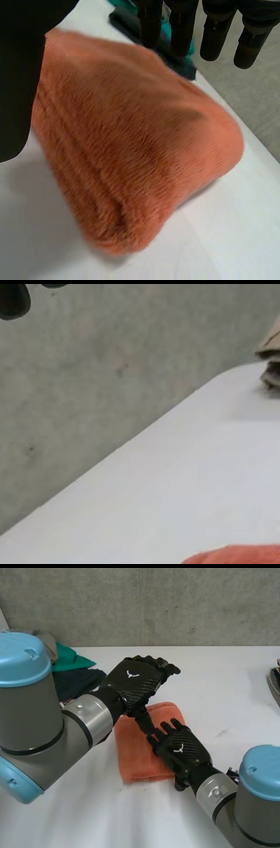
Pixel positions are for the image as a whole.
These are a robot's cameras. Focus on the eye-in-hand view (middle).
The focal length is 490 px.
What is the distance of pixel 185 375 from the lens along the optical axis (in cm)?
91.6

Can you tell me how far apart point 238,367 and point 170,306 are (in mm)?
176

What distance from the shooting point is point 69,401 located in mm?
769

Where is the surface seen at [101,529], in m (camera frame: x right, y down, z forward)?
(-0.042, 0.118, 0.551)

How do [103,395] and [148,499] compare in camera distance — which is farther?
[103,395]

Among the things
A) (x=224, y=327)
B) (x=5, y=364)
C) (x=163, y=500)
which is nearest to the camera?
(x=163, y=500)

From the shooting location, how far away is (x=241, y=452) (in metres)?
0.561

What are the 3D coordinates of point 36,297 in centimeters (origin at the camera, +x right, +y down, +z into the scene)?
(-15.2, -18.9, 74.2)

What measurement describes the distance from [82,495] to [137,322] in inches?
13.15

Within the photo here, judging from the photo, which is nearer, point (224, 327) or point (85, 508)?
point (85, 508)

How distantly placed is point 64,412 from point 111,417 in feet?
0.280

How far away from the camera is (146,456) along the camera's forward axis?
0.710 meters

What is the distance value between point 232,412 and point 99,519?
25.6cm

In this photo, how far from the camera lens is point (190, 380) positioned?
0.925 metres

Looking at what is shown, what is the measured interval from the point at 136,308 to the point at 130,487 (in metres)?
0.365

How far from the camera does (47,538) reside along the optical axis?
602mm

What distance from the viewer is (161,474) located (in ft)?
2.024

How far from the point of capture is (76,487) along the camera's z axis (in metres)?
0.729

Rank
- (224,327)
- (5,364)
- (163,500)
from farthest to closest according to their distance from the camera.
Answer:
(224,327) > (5,364) > (163,500)

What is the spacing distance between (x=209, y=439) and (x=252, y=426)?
0.207ft

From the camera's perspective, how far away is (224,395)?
80.6 centimetres

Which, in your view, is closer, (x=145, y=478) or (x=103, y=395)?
(x=145, y=478)

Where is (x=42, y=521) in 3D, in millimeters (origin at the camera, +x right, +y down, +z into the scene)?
(-128, 130, 664)
